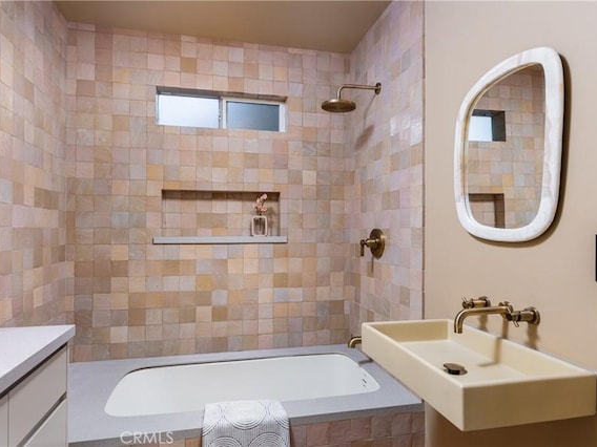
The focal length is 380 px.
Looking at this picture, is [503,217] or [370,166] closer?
[503,217]

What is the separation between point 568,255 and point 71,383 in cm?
235

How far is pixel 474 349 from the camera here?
145cm

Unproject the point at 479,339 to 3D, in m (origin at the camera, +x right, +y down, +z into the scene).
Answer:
(0.68, 0.43, 1.43)

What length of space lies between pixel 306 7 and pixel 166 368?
2.30 metres

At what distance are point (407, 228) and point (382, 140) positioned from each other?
1.96 ft

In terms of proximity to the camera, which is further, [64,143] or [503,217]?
[64,143]

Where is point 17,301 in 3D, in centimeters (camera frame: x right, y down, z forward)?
(-132, 37, 181)

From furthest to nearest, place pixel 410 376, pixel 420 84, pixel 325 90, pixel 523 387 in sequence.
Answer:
pixel 325 90, pixel 420 84, pixel 410 376, pixel 523 387

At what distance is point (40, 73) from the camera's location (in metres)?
2.03

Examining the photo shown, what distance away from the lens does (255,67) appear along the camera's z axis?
8.68 ft

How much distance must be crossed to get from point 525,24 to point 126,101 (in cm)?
220

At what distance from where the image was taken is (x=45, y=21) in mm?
2100

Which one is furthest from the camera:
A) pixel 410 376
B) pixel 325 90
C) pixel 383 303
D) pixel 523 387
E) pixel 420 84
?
pixel 325 90

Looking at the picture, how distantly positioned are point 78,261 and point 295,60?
1967mm

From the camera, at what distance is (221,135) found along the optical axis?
257 cm

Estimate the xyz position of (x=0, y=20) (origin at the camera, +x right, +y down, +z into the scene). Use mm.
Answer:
(-1284, -877, 1659)

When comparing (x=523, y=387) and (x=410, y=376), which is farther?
(x=410, y=376)

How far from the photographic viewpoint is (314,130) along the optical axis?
2.72 m

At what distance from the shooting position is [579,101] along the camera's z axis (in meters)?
1.08

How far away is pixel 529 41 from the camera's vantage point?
49.8 inches

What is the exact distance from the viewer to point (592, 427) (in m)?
1.04

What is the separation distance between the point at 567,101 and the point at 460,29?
69 cm
